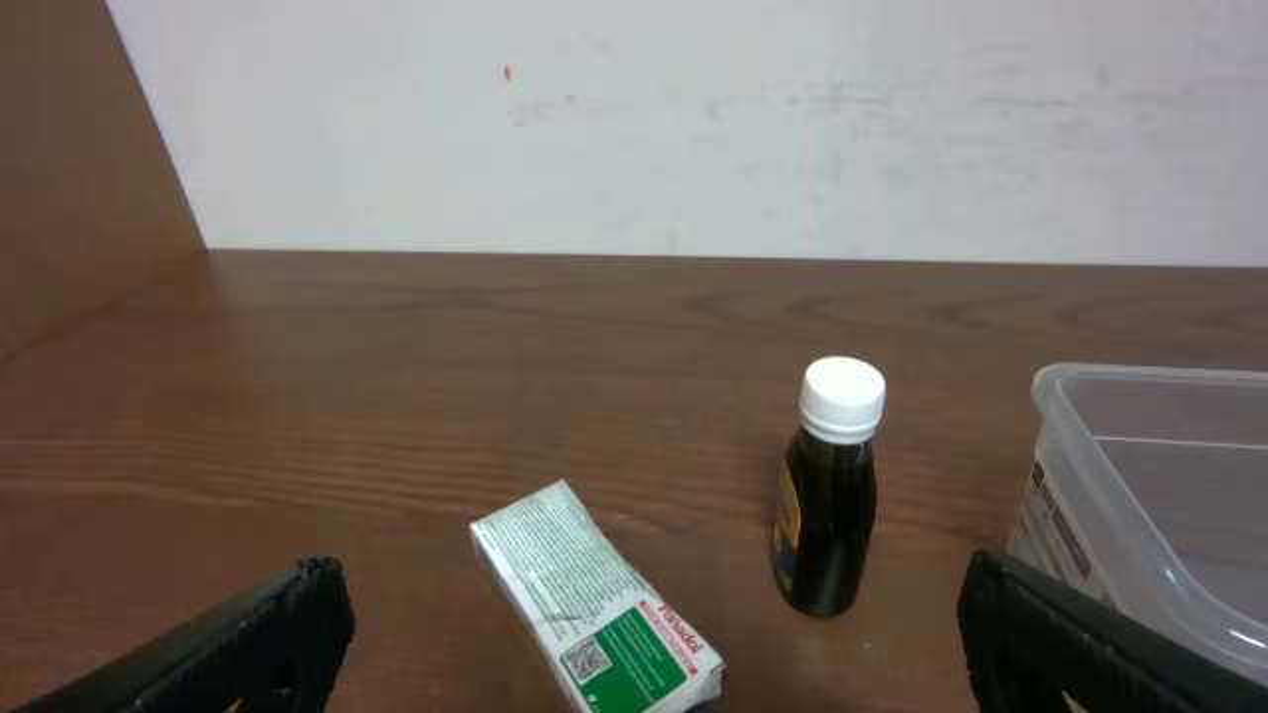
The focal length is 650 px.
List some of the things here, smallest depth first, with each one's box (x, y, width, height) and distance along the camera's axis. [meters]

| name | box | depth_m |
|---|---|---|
| dark bottle white cap | [798, 356, 88, 88] | 0.224 |
| clear plastic container | [1008, 364, 260, 319] | 0.268 |

